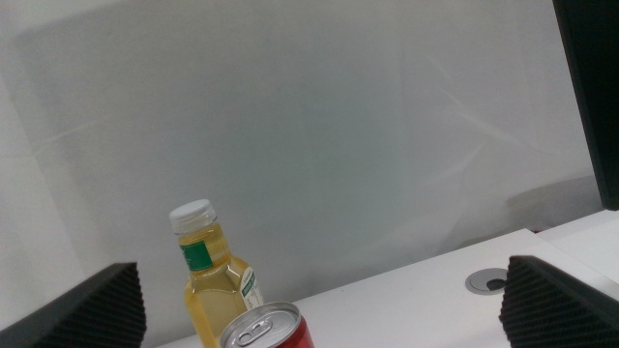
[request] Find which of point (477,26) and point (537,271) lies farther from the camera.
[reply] point (477,26)
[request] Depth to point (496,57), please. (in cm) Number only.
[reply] 62.0
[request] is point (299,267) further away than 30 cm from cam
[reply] Yes.
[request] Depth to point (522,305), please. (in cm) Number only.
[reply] 10.9
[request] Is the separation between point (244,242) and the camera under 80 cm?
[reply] Yes.
